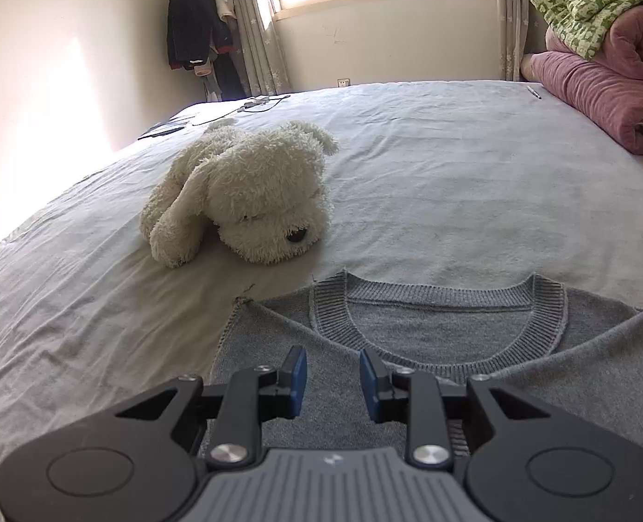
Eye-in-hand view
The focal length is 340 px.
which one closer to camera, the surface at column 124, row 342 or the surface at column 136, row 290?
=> surface at column 124, row 342
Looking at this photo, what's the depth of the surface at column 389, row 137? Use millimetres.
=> 547
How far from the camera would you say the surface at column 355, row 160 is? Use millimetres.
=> 490
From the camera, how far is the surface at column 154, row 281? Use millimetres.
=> 330
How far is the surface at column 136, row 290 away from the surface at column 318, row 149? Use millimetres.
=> 233
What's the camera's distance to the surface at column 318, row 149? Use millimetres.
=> 305
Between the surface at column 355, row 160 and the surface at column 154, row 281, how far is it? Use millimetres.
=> 322
